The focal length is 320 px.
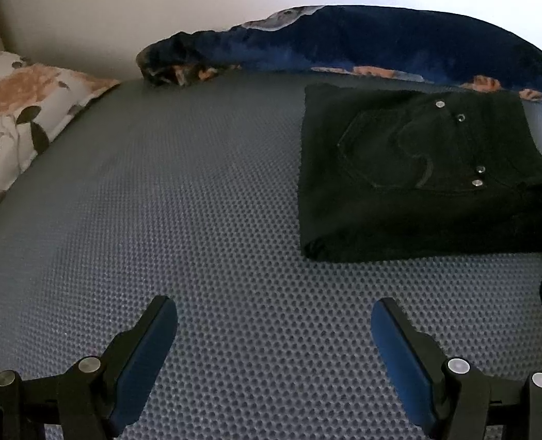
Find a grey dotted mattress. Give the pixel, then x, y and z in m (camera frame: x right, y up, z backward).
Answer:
(220, 228), at (-0.044, -0.007, -0.278)

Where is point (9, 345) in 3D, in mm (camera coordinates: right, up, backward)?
(-247, -120, -210)

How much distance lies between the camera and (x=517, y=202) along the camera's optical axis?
212 mm

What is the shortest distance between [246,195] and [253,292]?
10.4cm

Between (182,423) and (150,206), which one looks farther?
(150,206)

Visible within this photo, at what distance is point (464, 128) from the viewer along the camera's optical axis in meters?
0.264

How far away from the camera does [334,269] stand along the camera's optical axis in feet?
0.774

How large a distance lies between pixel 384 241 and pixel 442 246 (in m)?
0.049

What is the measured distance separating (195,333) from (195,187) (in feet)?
0.514

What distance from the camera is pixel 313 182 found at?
26.3 cm

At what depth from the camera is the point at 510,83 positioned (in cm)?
36.1

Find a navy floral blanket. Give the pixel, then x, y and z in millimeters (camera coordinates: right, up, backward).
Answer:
(375,47), at (150, 248, -398)

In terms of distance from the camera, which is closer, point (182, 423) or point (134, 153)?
point (182, 423)

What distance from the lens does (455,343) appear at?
18.0 centimetres

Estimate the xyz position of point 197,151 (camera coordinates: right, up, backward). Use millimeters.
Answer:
(-86, 80, -363)

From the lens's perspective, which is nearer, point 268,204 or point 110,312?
point 110,312

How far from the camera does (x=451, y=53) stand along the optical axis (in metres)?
0.369

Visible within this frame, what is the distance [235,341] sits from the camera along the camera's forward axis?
8.17 inches

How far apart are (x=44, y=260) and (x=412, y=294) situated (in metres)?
0.348
